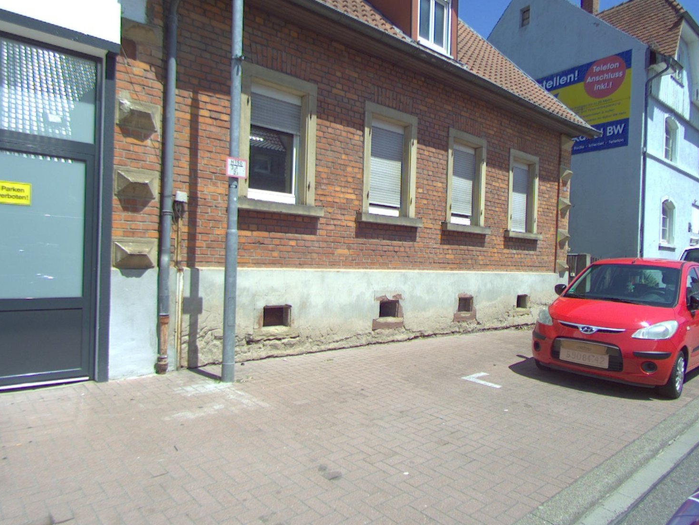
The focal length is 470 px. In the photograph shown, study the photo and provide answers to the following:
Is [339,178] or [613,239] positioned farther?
[613,239]

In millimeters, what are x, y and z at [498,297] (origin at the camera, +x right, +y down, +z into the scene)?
(3041, 691, 9817)

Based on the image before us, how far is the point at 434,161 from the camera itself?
8.46m

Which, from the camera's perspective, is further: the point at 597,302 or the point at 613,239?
the point at 613,239

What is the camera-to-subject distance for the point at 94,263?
4786 mm

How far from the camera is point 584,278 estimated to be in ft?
22.4

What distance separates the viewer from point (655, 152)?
15898 millimetres

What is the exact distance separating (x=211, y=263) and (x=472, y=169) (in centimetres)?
585

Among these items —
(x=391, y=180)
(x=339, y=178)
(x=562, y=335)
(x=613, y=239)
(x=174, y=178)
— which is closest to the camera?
(x=174, y=178)

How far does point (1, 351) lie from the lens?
432 cm

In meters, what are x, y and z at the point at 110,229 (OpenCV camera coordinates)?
(-2.49, -0.33, 4.80)

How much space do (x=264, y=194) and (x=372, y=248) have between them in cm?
199

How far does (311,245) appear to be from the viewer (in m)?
6.68

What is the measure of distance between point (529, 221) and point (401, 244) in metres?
4.48

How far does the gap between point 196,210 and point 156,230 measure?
54 centimetres

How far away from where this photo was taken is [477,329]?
9.32 metres

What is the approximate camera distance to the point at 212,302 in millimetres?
5626

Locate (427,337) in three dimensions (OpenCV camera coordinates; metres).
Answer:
(1.36, 1.26, 8.33)

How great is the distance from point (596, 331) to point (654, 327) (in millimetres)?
622

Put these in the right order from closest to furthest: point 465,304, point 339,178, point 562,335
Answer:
1. point 562,335
2. point 339,178
3. point 465,304

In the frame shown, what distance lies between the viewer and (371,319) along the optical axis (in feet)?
24.3

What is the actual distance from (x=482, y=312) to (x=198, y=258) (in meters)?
5.97

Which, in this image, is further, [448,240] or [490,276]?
[490,276]
